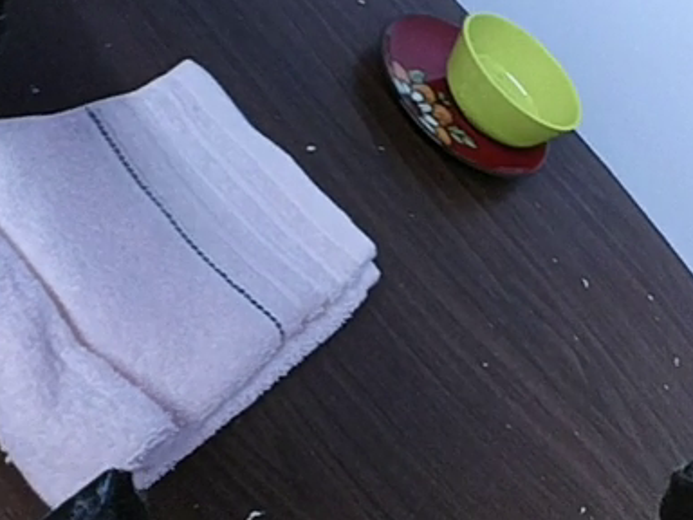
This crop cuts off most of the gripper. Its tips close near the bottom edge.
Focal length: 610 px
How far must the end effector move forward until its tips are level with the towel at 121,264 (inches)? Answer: The forward offset of the towel at 121,264 from the gripper's fingertips along the gripper's pointing direction is 5.3 inches.
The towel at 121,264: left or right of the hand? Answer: In this image, the towel at 121,264 sits on the gripper's left.
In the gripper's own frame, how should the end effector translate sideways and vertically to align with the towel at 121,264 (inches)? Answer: The alignment correction needed for the towel at 121,264 in the end effector's frame is 4.4 inches to the left and 1.4 inches down.
